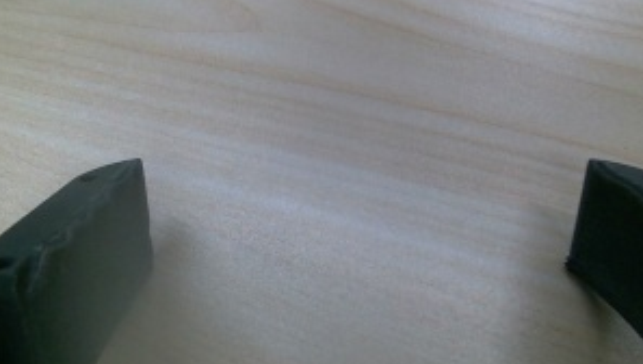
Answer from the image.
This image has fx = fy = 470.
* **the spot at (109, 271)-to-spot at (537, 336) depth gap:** 27 mm
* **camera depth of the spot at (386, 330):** 97 mm
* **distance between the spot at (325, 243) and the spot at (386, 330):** 22 mm
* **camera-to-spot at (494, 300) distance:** 100 mm
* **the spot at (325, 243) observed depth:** 104 mm
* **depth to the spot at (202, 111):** 117 mm
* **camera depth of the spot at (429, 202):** 108 mm
